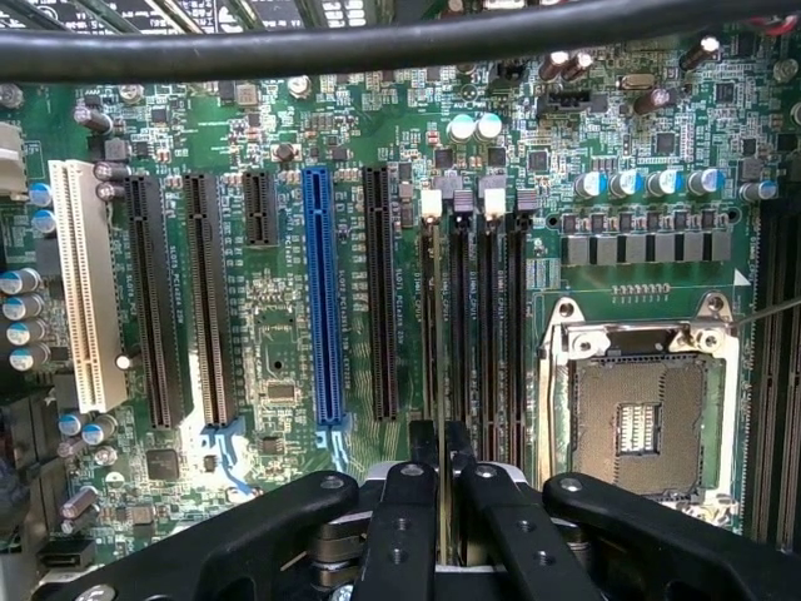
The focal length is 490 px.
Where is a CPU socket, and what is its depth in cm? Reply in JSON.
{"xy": [638, 420], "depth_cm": 18.7}
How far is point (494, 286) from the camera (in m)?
0.178
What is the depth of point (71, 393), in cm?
17.9
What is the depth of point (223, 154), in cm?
17.4
